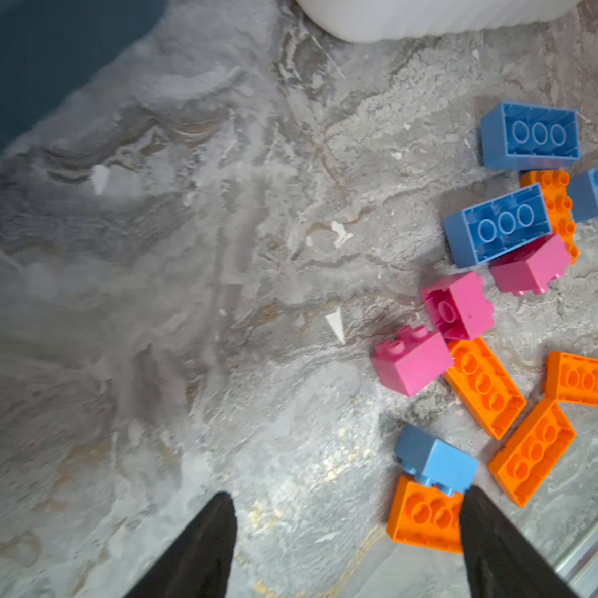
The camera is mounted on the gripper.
Q1. To make more packing room between the gripper and the small blue brick at <439, 465>, which direction should the small blue brick at <439, 465> be pushed, as seen from the camera, right or left?
Options: left | right
A1. right

Q2. If the gripper must avoid moving toward the orange brick at <540, 440>, should it shift right or left in the camera image?
Options: left | right
A2. left

Q3. Rotate this image 180 degrees: would the pink brick at <456, 303> then appear lower than the orange brick at <540, 440>?
Options: yes | no
A3. yes

Q4. Which arrow key, left or right, moves a cursor on this image from the orange brick at <540, 440> toward the small blue brick at <439, 465>?
Options: right | left
A4. left

